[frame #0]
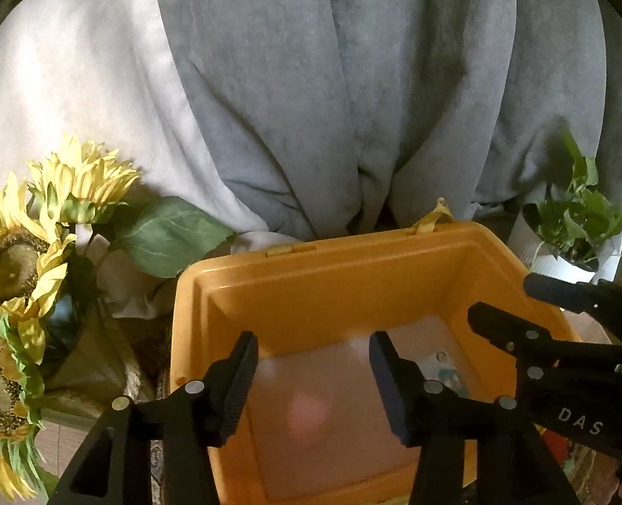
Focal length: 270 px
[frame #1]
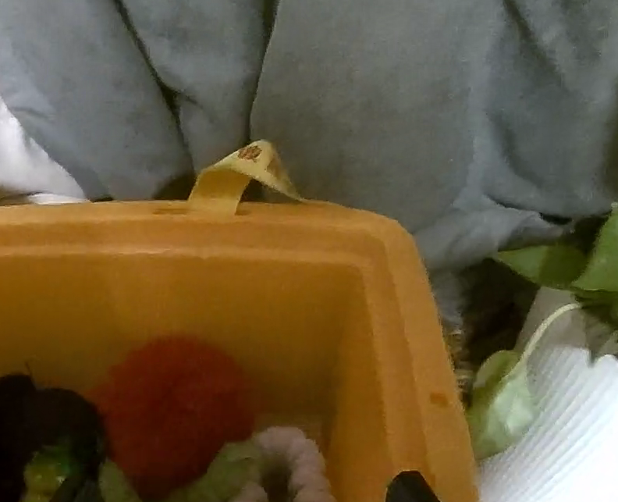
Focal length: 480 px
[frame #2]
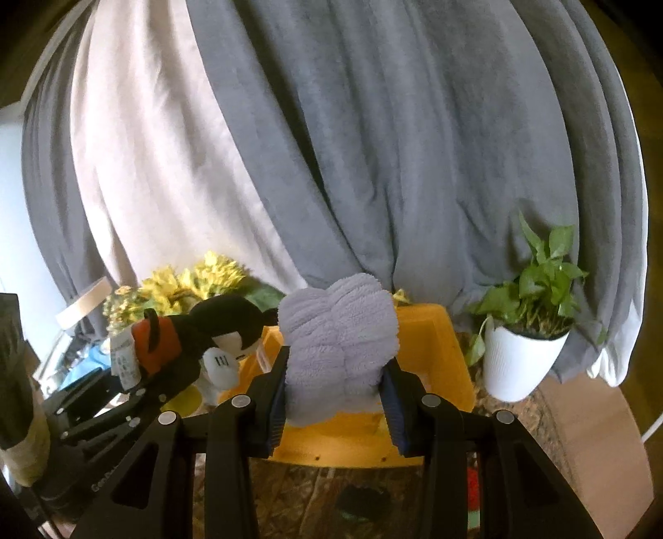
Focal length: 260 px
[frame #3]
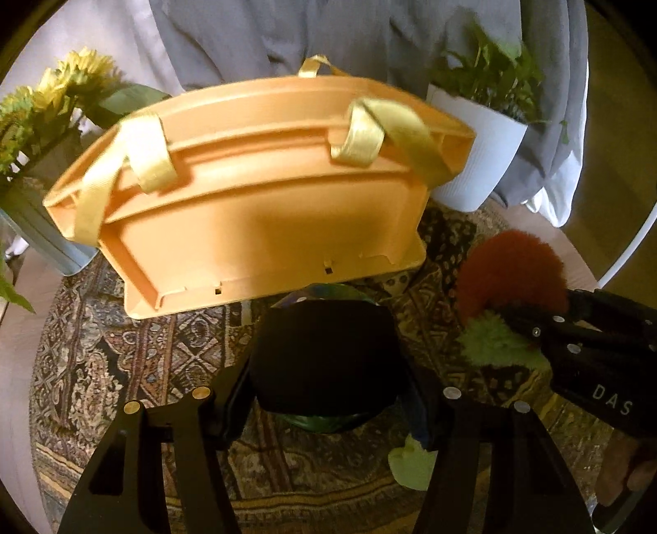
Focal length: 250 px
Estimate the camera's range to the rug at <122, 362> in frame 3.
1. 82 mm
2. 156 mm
2
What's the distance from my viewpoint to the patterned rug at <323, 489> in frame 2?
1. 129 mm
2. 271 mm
2
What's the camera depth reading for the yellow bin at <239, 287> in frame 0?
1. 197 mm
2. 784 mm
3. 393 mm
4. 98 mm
1
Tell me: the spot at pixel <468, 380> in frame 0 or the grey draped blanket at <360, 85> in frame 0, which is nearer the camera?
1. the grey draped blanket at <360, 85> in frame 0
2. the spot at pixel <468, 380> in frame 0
1
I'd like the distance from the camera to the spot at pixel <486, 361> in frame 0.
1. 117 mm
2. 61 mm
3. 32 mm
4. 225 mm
4
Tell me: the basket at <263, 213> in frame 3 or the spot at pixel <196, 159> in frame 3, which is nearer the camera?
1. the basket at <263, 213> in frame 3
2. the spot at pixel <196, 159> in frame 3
2
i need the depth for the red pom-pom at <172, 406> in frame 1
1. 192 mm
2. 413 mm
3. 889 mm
1
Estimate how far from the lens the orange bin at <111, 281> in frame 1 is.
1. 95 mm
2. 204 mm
2
